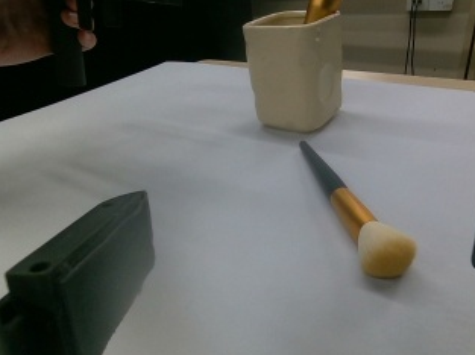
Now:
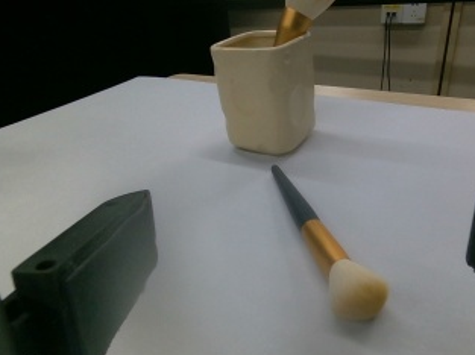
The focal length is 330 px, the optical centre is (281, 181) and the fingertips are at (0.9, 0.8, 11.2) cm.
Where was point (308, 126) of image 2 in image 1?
[335, 106]
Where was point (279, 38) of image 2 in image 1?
[310, 17]
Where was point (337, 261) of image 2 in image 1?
[366, 223]
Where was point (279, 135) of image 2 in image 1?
[308, 113]
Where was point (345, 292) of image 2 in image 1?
[375, 248]
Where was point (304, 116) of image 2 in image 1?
[331, 95]
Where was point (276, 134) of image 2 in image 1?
[305, 111]
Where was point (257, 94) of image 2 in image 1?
[287, 71]
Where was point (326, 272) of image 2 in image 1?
[355, 233]
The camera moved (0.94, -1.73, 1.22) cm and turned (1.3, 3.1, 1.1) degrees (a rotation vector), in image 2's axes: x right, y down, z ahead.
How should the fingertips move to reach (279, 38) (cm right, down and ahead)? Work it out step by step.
In image 1: (310, 17)
Lens distortion: small
Corrected for the turn = (310, 17) rotated by (-1.3, -3.1, -1.1) degrees = (289, 26)
Disparity in y = 26 - 38 = -12 px
Pixels from centre = 26 - 181 = -155 px
Depth = (focal length × move down - pixels from centre × move ahead) / disparity = (330 × (-1.73) - (-155) × 1.22) / (-12) = (-570.9 - (-189.1)) / (-12) = -381.8 / (-12) = 31.8 cm
Right of the camera = (x - centre x) × depth / focal length = (279 - 281) × 31.8 / 330 = -0.2 cm
Down from the camera = (y - centre y) × depth / focal length = (38 - 181) × 31.8 / 330 = -13.8 cm
Offset = (right, down, depth) - fingertips = (-0.2, -13.8, 31.8) - (0.9, 0.8, 11.2) = (-1.1, -14.6, 20.6) cm
Between the fingers? no
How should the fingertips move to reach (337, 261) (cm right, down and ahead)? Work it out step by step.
In image 1: (366, 223)
Lens distortion: small
Corrected for the turn = (366, 223) rotated by (-1.3, -3.1, -1.1) degrees = (348, 229)
Disparity in y = 229 - 261 = -32 px
Pixels from centre = 229 - 181 = 48 px
Depth = (focal length × move down - pixels from centre × move ahead) / disparity = (330 × (-1.73) - 48 × 1.22) / (-32) = (-570.9 - 58.56) / (-32) = -629.46 / (-32) = 19.7 cm
Right of the camera = (x - centre x) × depth / focal length = (337 - 281) × 19.7 / 330 = 3.3 cm
Down from the camera = (y - centre y) × depth / focal length = (261 - 181) × 19.7 / 330 = 4.8 cm
Offset = (right, down, depth) - fingertips = (3.3, 4.8, 19.7) - (0.9, 0.8, 11.2) = (2.4, 4.0, 8.5) cm
Between the fingers? no
